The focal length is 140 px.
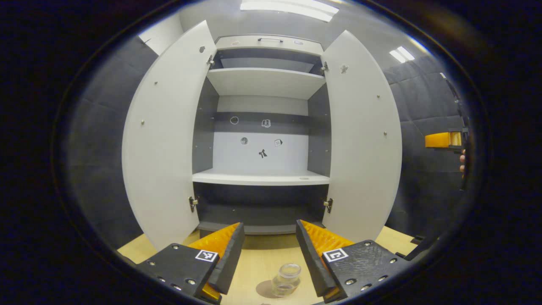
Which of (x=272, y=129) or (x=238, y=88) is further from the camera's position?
(x=272, y=129)

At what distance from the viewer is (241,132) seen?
0.696 m

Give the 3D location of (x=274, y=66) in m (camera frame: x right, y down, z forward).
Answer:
(0.024, -0.541, 0.588)

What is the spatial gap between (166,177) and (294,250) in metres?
0.573

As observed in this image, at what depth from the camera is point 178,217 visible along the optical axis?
27.8cm

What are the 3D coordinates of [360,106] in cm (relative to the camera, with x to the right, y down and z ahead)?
(24.5, -14.6, 28.8)

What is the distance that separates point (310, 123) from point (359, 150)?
0.421 metres

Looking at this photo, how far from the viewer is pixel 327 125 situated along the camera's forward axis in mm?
502

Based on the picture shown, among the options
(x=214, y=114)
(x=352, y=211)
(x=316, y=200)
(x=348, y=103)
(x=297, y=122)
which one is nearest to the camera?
(x=352, y=211)

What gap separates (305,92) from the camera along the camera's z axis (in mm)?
619

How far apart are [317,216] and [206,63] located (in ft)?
2.807

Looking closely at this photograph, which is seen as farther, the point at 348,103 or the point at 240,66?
the point at 240,66

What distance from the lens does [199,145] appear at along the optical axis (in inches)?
19.08

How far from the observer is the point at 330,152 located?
0.488m

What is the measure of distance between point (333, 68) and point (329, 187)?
514mm

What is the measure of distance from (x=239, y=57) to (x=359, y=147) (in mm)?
688

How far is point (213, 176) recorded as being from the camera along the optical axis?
0.461 meters

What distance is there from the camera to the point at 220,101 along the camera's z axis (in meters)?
0.677

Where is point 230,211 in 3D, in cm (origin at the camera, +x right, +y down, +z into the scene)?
(-18.0, 29.6, 55.3)

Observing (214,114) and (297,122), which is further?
(297,122)

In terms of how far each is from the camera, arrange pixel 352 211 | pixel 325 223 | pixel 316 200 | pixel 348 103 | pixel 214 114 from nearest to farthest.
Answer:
pixel 352 211 < pixel 348 103 < pixel 325 223 < pixel 316 200 < pixel 214 114

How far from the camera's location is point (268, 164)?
716 millimetres

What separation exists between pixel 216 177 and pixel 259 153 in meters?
0.322
